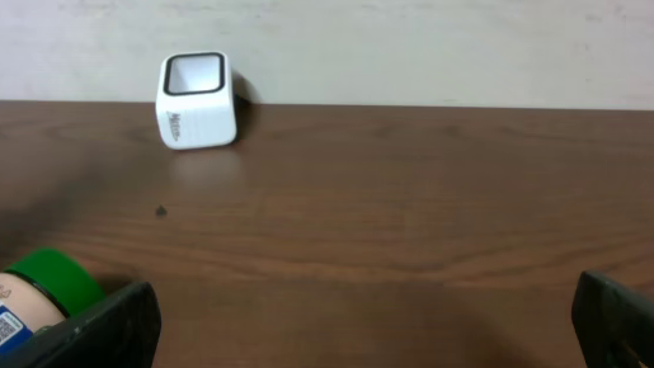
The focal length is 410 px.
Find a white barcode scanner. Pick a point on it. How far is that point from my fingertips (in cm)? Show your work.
Where the fingertips would meet: pixel (357, 314), depth ≈ 9.5 cm
White barcode scanner: pixel (193, 99), depth ≈ 46.9 cm
Forward = object depth - fingertip depth = 46.9 - 9.5 = 37.4 cm
Right of the fingertips ≈ -18.8 cm
Down from the fingertips ≈ -10.8 cm
Total distance = √(forward² + right² + down²) = √(37.4² + (-18.8)² + (-10.8)²) = 43.2 cm
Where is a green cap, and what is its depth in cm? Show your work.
Pixel: (59, 277)
Edge pixels: (48, 292), (72, 259)
Apparent span = √((72 - 48)² + (292 - 259)²) = 41 px
Physical span ≈ 2.3 cm
Distance from the camera = focal length · physical span / apparent span = 410 · 2.3 / 41 = 23.0 cm
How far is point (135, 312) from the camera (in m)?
0.08
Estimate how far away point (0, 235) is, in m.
0.37
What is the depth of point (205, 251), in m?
0.35
